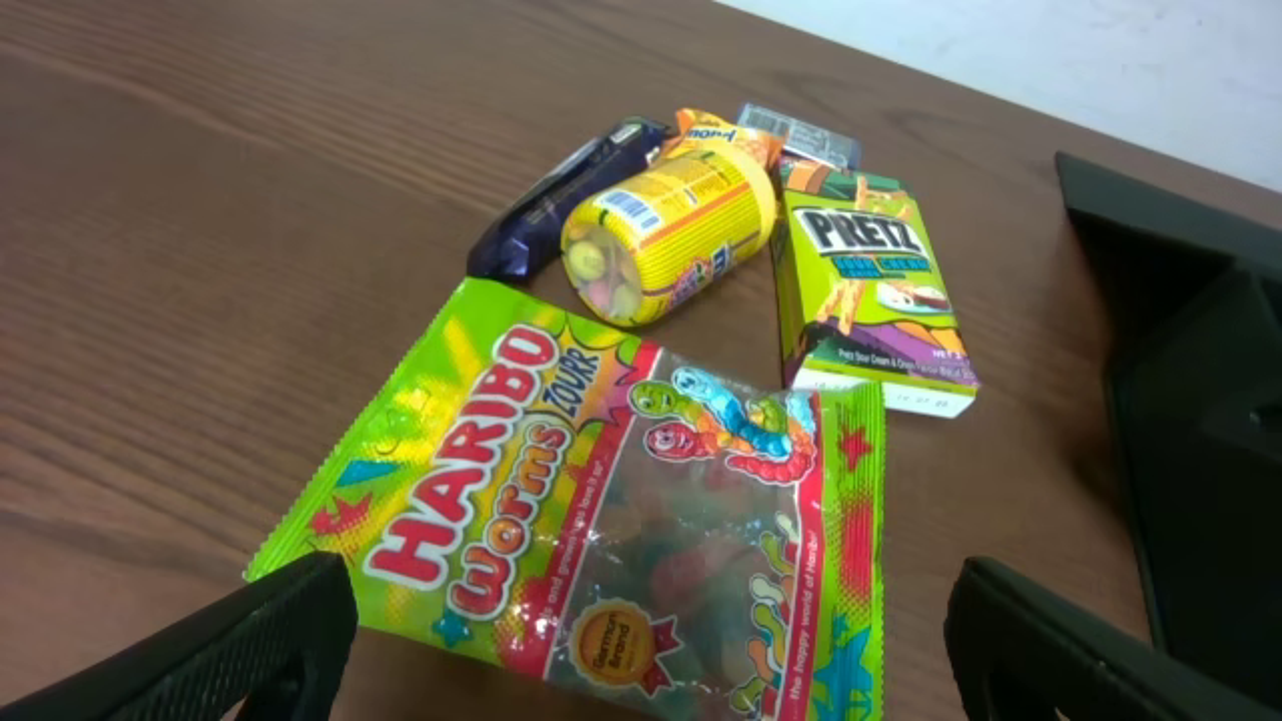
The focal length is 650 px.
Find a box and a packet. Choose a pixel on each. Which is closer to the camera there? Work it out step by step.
Box: pixel (866, 307), depth ≈ 28.3 cm
Packet: pixel (597, 513), depth ≈ 20.8 cm
Comparison: 20.8 < 28.3
Answer: packet
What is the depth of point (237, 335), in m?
0.25
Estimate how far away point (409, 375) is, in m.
0.24
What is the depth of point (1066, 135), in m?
0.52
